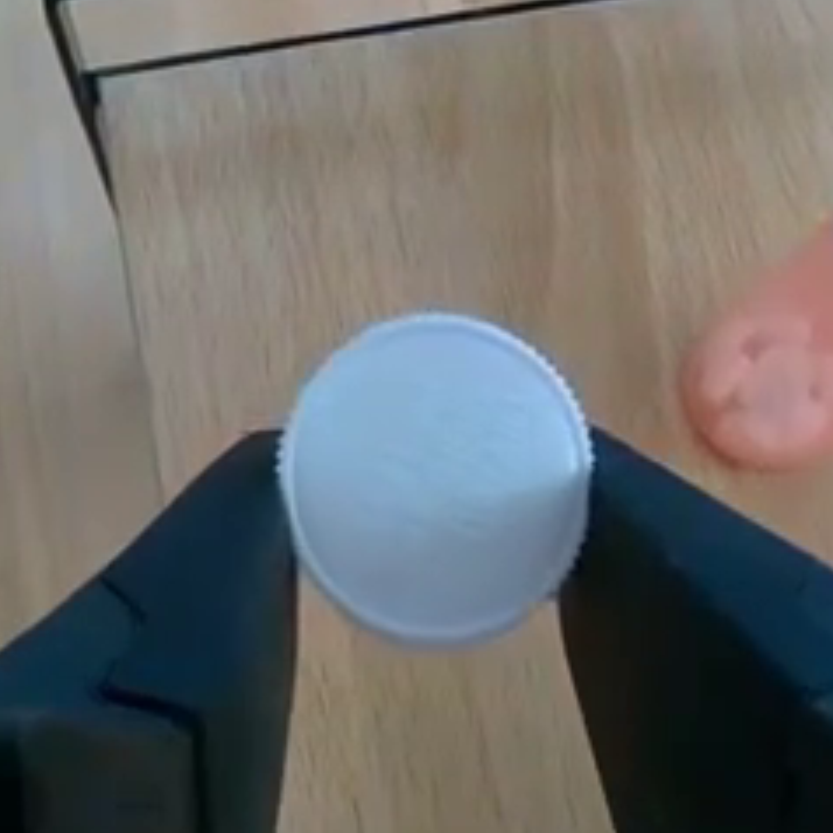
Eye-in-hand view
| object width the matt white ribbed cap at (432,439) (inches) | 1.0 |
